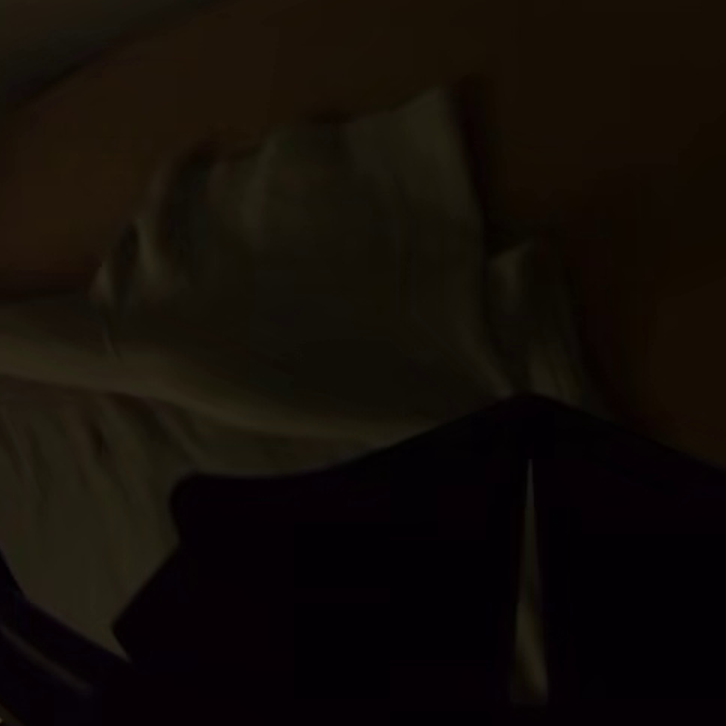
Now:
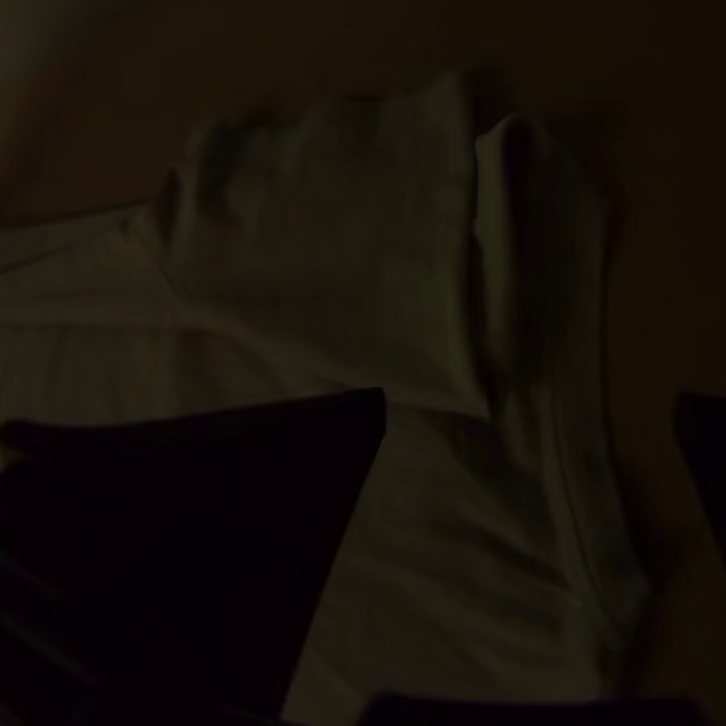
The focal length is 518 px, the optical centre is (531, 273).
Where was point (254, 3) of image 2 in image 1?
[172, 101]
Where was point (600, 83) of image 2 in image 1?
[617, 267]
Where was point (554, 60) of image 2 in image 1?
[555, 230]
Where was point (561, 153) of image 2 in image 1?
[568, 380]
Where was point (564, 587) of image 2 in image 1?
out of view
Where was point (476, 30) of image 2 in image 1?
[449, 175]
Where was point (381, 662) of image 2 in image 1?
out of view
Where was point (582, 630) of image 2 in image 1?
out of view
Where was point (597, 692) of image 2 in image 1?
out of view
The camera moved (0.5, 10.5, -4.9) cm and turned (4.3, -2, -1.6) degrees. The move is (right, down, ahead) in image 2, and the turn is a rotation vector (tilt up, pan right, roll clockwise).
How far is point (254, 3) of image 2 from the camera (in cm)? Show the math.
Match in image 1: (172, 101)
Lens distortion: too large to triangulate
Estimated depth ≈ 28.7 cm
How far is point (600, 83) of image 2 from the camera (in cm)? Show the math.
Match in image 1: (617, 267)
Lens distortion: too large to triangulate
Estimated depth ≈ 23.7 cm
